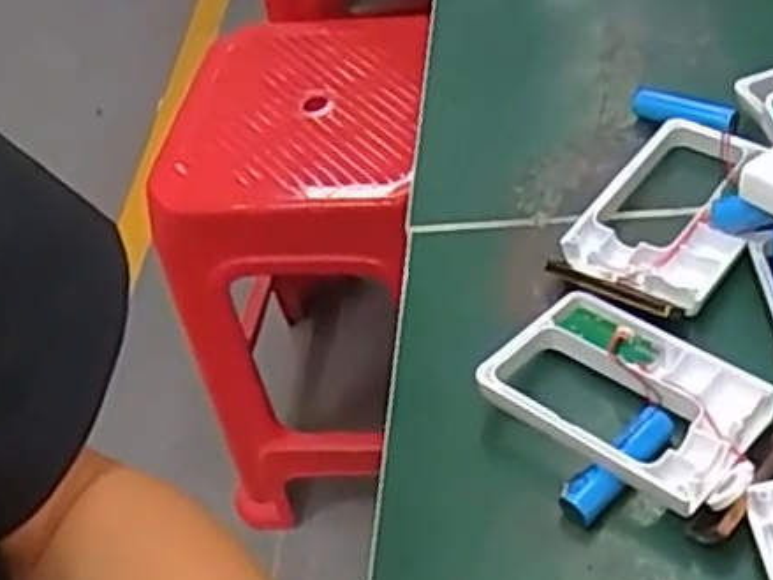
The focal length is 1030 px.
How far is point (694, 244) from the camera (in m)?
0.439
